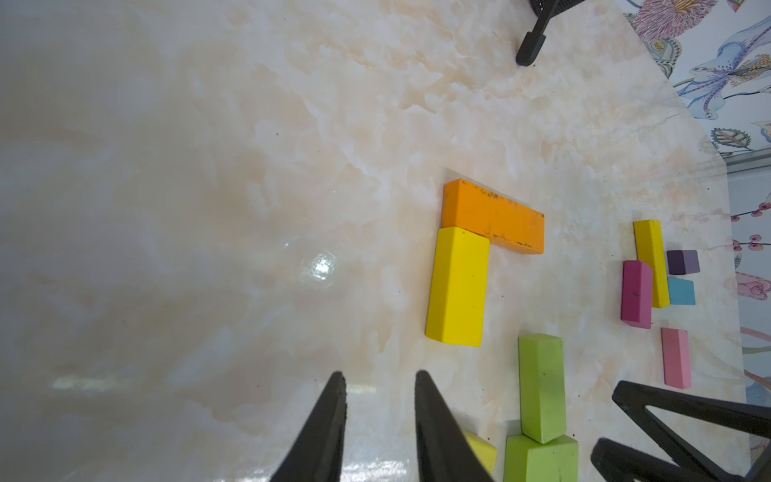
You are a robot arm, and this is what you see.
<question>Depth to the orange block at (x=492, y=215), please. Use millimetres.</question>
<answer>I'd estimate 171 millimetres.</answer>
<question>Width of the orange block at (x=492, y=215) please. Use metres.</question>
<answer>I'd say 0.030 metres.</answer>
